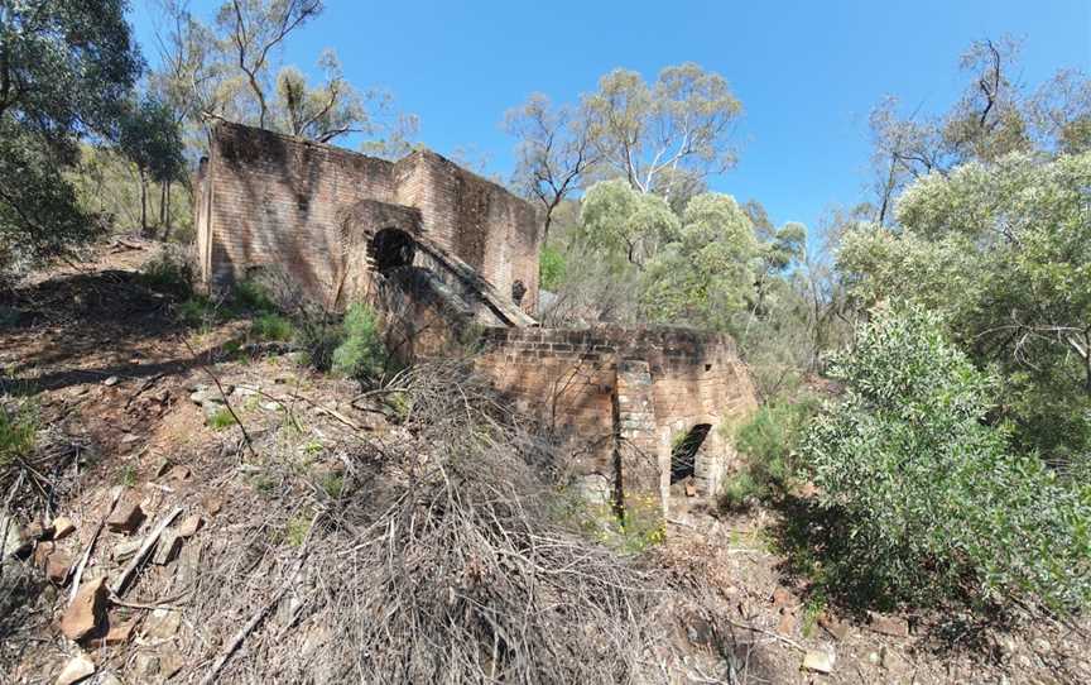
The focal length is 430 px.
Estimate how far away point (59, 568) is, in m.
2.835
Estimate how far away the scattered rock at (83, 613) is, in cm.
261.3
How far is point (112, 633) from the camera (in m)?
2.621
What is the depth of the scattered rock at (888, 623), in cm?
413.7
